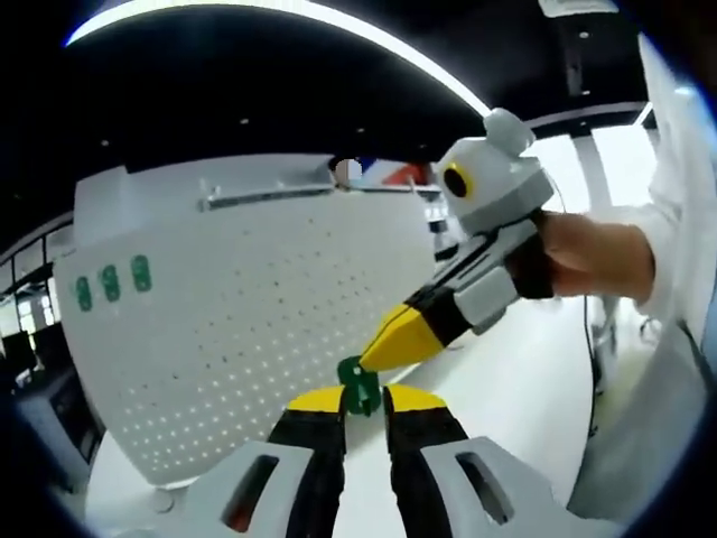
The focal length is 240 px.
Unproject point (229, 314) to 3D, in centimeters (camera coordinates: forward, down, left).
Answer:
(27.0, 5.2, 17.1)

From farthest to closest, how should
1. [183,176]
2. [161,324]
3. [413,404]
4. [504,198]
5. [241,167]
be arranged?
[241,167]
[183,176]
[161,324]
[504,198]
[413,404]

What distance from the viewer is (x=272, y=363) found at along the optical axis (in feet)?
0.99

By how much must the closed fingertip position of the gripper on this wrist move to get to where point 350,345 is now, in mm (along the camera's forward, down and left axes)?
(259, 69, 17)

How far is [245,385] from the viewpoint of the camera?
0.27 m

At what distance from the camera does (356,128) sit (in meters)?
2.88

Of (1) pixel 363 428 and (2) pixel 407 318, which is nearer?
(2) pixel 407 318

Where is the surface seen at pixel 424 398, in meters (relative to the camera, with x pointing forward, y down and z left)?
(0.086, 0.051, -0.025)

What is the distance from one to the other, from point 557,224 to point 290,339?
0.33 metres

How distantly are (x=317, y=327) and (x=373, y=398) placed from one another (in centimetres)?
22.8

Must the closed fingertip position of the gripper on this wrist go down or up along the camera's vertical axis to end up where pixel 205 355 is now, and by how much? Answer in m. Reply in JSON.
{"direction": "down", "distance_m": 0.054}

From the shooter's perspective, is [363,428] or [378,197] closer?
[363,428]

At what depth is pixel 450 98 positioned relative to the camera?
2644mm

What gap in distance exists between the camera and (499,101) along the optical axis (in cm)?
268.6

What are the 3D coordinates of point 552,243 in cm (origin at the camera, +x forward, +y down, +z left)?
(11.5, -1.9, -12.2)

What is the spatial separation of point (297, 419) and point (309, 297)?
27.9cm

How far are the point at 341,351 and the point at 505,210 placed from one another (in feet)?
1.06

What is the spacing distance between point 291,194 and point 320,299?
2445 mm

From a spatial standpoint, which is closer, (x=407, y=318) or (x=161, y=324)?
(x=407, y=318)

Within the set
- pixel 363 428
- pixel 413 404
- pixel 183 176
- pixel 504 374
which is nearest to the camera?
pixel 413 404

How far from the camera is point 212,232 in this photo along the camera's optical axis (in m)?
0.26

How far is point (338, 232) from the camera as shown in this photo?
382 mm

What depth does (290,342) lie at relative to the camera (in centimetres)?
32.1

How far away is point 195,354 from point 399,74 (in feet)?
10.09

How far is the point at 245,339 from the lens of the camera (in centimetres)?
28.2

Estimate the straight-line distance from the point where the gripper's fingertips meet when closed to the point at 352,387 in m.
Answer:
0.02

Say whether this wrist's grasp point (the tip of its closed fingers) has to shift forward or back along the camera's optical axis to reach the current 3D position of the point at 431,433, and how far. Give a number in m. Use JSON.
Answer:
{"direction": "back", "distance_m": 0.062}
